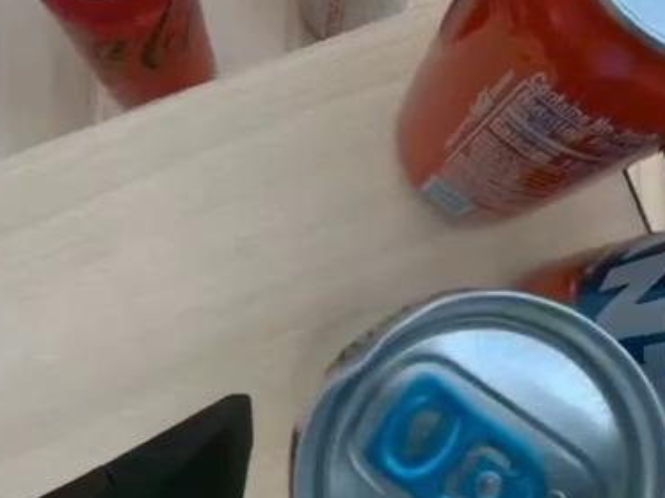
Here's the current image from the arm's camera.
<question>Trading the positions of the red can located at column 137, row 29 and the silver can located at column 482, row 468, which of them, the red can located at column 137, row 29 or the silver can located at column 482, row 468, moves to the left?</question>
<answer>the silver can</answer>
<question>Suppose a coordinate system puts the red can located at column 137, row 29 at a lower x than the silver can located at column 482, row 468. Toward which image side, right or left, does x increase?</question>
<answer>right</answer>
<question>With a dark bar growing down from the image's top, would the silver can located at column 482, row 468 stay uncovered longer than the red can located at column 137, row 29?</question>
<answer>yes</answer>
